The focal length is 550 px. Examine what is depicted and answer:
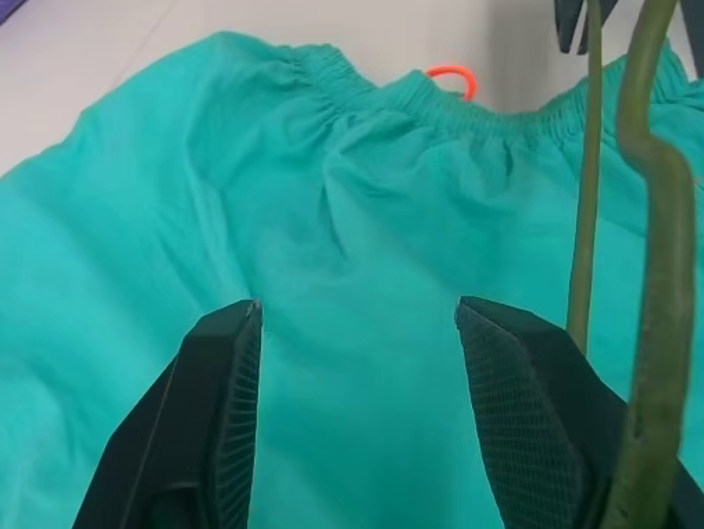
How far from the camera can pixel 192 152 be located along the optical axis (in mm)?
284

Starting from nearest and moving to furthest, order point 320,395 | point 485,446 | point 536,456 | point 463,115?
point 536,456 < point 485,446 < point 320,395 < point 463,115

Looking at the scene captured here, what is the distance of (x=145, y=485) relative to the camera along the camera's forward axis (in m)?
0.06

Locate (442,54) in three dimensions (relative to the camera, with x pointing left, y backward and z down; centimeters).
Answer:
(-5.7, -35.2, -13.3)

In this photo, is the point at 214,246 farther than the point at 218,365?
Yes

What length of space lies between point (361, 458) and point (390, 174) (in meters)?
0.12

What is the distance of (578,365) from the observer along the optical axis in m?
0.07

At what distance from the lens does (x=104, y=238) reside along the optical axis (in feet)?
0.89

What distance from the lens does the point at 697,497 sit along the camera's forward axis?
0.06 meters

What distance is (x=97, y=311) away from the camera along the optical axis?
245mm

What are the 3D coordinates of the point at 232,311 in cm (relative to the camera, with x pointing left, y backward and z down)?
(2.0, -9.2, 0.8)

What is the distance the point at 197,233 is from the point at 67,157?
0.11m

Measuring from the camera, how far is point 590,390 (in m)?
0.07

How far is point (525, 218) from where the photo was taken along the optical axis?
23.5 centimetres

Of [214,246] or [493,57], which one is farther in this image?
[493,57]

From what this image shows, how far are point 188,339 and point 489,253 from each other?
0.602 feet

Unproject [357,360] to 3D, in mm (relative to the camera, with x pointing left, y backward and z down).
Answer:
(-2, -209, 36)

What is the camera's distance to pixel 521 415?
74 mm

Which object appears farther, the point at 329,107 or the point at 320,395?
the point at 329,107

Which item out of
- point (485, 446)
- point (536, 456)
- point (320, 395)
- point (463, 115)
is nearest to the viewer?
point (536, 456)

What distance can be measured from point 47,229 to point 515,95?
27.0cm

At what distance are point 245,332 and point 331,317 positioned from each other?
133 millimetres

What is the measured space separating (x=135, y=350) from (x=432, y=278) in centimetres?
13.0
